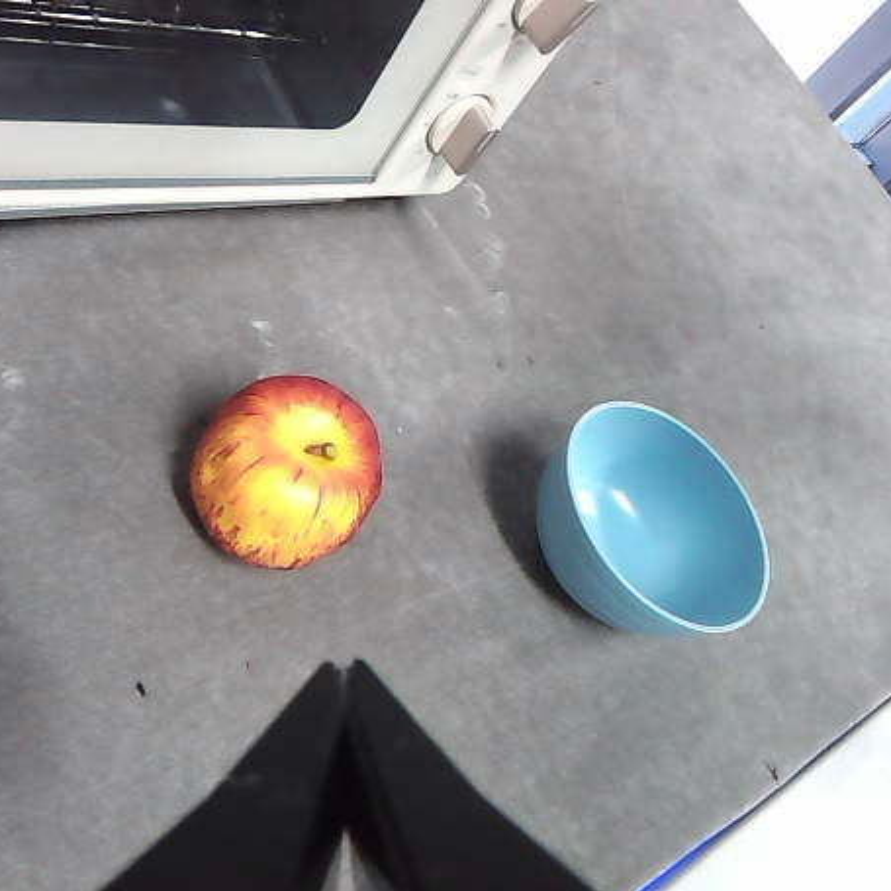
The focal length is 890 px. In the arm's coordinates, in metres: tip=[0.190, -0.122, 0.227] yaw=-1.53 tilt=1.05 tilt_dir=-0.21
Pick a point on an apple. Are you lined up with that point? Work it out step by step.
Apple: at (286, 472)
Going straight down, the gripper lands: below the image
Offset right in the image ~ 0.039 m
Offset up in the image ~ 0.148 m
Image right, in the arm's axes = (cos(yaw), sin(yaw)) = (cos(-1.53), sin(-1.53)) = (0.041, -0.999)
Image up, in the arm's axes = (-sin(yaw), cos(yaw)) = (0.999, 0.041)
Move = offset right * image right + offset up * image up = 0.039 * (0.041, -0.999) + 0.148 * (0.999, 0.041) = (0.149, -0.033) m
Target = tip + move = (0.190, -0.122) + (0.149, -0.033) = (0.339, -0.155) m
Distance to move = sqrt(0.149**2 + (-0.033)**2) = 0.153 m
Lined up (within 0.02 m)? 0.153 >= 0.02, so no
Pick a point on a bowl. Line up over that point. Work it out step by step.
Bowl: at (655, 517)
Going straight down, the gripper lands: below the image
Offset right in the image ~ 0.264 m
Offset up in the image ~ 0.216 m
Image right, in the arm's axes = (cos(yaw), sin(yaw)) = (cos(-1.53), sin(-1.53)) = (0.041, -0.999)
Image up, in the arm's axes = (-sin(yaw), cos(yaw)) = (0.999, 0.041)
Move = offset right * image right + offset up * image up = 0.264 * (0.041, -0.999) + 0.216 * (0.999, 0.041) = (0.227, -0.255) m
Target = tip + move = (0.190, -0.122) + (0.227, -0.255) = (0.417, -0.377) m
Distance to move = sqrt(0.227**2 + (-0.255)**2) = 0.341 m
Lined up before the move (within 0.02 m)? 0.341 >= 0.02, so no
